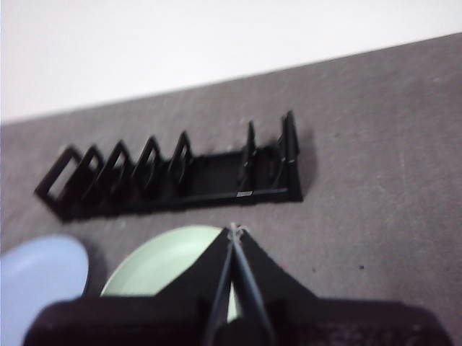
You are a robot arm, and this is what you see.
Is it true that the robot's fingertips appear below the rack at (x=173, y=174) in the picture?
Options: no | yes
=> yes
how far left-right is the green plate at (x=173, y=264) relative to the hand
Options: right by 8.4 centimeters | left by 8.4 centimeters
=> left by 8.4 centimeters
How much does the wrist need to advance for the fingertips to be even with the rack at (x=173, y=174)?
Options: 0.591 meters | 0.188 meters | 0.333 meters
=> 0.333 meters
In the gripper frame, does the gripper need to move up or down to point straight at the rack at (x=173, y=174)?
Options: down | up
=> down
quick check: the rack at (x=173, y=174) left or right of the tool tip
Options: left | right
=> left
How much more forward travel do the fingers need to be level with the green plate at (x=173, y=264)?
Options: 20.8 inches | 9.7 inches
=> 9.7 inches
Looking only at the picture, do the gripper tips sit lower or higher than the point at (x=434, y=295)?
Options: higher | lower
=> higher
